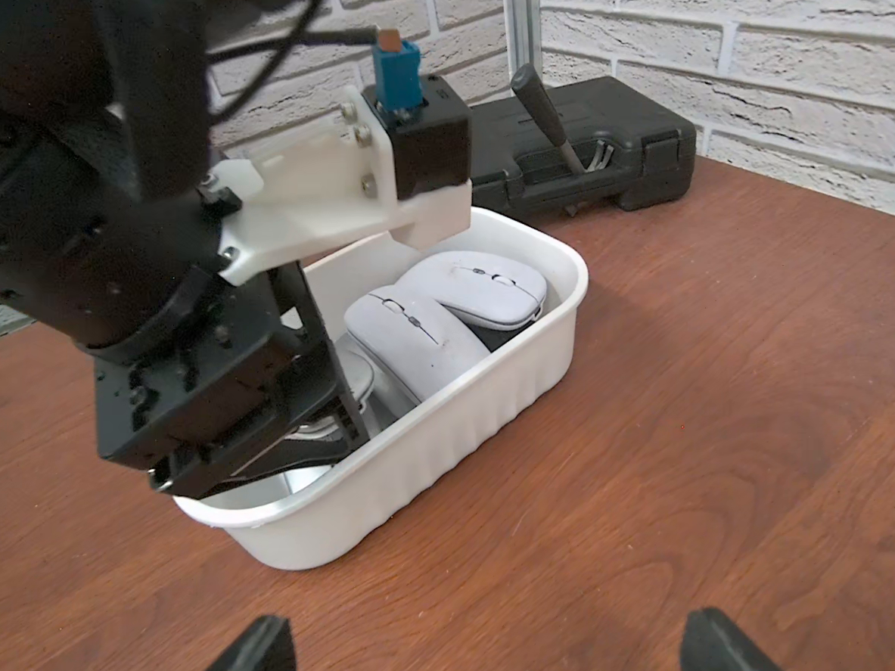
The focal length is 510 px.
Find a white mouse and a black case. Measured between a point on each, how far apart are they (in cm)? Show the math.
White mouse: pixel (406, 330), depth ≈ 30.2 cm
Black case: pixel (523, 179), depth ≈ 44.7 cm
Gap in the image plane ≈ 15.2 cm
Depth gap = 44.7 - 30.2 = 14.5 cm
Total distance = √(gap in the image plane² + depth gap²) = √(15.2² + 14.5²) = 21.0 cm
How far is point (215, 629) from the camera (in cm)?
23.8
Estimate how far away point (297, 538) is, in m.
0.228
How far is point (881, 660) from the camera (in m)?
0.197
